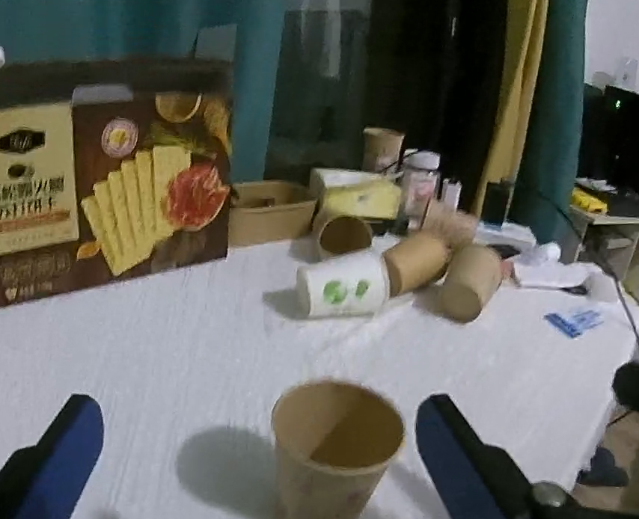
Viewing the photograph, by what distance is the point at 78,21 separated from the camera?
454mm

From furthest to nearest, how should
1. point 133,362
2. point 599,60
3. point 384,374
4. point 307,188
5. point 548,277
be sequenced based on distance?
point 599,60 > point 307,188 > point 548,277 > point 384,374 > point 133,362

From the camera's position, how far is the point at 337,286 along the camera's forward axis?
1.522 ft

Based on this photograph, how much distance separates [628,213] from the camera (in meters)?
1.307

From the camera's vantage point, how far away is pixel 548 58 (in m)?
1.040

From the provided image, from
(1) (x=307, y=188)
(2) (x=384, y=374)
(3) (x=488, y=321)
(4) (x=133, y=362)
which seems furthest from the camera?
(1) (x=307, y=188)

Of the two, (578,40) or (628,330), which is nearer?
(628,330)

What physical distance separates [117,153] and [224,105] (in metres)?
0.140

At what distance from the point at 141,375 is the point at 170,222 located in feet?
0.704

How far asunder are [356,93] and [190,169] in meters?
1.030

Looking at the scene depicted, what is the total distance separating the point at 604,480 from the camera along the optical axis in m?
1.140

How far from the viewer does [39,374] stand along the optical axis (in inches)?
13.20

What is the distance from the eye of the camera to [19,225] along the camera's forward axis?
399mm

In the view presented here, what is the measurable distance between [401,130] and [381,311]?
961 mm

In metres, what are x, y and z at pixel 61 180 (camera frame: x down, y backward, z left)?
(-0.084, -0.414, 0.261)

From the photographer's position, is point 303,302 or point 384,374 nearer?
point 384,374

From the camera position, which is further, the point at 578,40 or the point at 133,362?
the point at 578,40

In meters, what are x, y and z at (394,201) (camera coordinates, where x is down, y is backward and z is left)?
(-0.089, -0.698, -0.116)

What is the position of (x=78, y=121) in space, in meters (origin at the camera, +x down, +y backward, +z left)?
(-0.143, -0.403, 0.238)

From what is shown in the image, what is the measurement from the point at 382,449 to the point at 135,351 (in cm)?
25.4

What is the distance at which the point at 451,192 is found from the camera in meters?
0.742

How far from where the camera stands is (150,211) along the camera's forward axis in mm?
498

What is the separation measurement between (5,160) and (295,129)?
1193 millimetres
